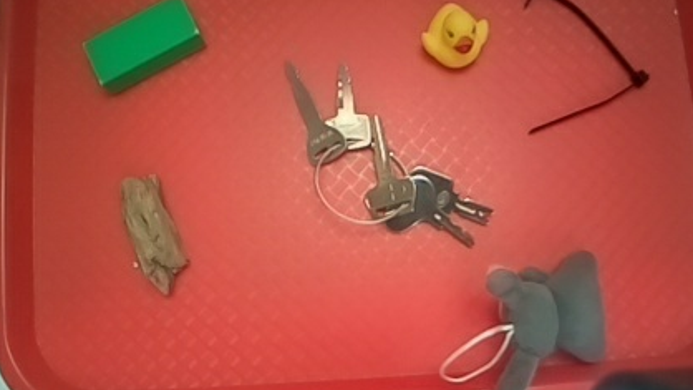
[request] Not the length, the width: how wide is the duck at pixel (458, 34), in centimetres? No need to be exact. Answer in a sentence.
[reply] The real width of the duck at pixel (458, 34) is roughly 3 cm.
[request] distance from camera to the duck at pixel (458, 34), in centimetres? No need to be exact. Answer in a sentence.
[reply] From the lens, the duck at pixel (458, 34) is about 29 cm away.
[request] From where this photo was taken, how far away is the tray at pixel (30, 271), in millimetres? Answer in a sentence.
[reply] Relative to the camera, the tray at pixel (30, 271) sits at a depth of 279 mm.
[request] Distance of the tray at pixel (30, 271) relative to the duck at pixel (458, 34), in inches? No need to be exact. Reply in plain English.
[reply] Straight-line distance, the duck at pixel (458, 34) to the tray at pixel (30, 271): 10 in.
